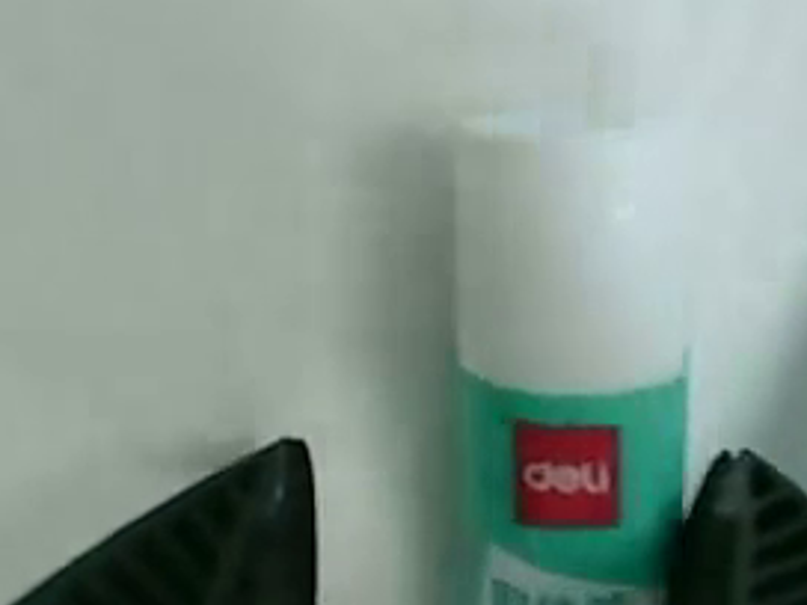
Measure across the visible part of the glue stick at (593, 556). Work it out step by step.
Physical size: about 1.9 cm
Edge pixels: (467, 556), (666, 556)
Size in the image = 666 - 467 = 199 px
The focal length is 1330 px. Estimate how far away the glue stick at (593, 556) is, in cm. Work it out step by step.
Depth = focal length * physical size / size in the image = 1330 * 1.9 / 199 = 12.7 cm
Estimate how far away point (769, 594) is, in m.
0.104
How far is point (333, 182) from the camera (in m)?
0.130
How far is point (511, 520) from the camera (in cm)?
12.7
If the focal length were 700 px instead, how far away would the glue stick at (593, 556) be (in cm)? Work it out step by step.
Depth = focal length * physical size / size in the image = 700 * 1.9 / 199 = 6.7 cm
